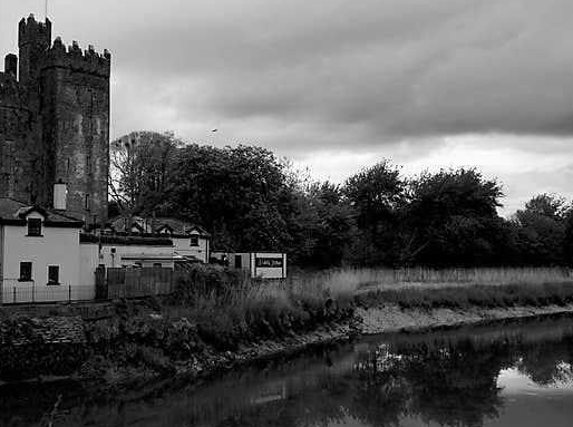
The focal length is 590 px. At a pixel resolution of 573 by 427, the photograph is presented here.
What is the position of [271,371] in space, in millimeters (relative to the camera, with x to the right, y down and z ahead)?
(-658, 7038, 25683)

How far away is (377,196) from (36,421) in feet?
171

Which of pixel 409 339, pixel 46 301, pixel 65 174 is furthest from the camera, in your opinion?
pixel 65 174

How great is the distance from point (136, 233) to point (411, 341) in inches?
708

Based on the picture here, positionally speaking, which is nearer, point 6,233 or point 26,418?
point 26,418

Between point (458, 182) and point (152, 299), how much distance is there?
44.6 metres

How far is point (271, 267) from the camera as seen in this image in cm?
4191

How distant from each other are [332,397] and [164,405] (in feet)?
20.3

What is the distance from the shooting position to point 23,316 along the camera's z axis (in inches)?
858

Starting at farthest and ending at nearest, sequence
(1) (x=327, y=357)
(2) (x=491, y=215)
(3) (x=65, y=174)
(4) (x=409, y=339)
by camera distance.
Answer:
(2) (x=491, y=215) → (3) (x=65, y=174) → (4) (x=409, y=339) → (1) (x=327, y=357)

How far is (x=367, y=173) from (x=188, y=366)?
150 ft

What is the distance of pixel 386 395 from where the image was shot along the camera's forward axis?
2190 centimetres

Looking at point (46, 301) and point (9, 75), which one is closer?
point (46, 301)

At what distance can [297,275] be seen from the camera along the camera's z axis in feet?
142

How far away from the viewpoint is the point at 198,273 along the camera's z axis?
3075 centimetres

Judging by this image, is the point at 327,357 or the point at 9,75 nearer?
the point at 327,357

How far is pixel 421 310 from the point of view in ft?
148

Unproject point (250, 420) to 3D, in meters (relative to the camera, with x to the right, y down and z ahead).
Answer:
(-1.12, 6.51, 17.94)

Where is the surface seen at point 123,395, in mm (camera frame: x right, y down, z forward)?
(-5955, 6654, 20455)

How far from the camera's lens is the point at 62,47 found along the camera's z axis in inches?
1864

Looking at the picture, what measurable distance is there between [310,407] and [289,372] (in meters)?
5.93

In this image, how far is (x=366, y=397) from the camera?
846 inches

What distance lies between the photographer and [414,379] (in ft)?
81.8
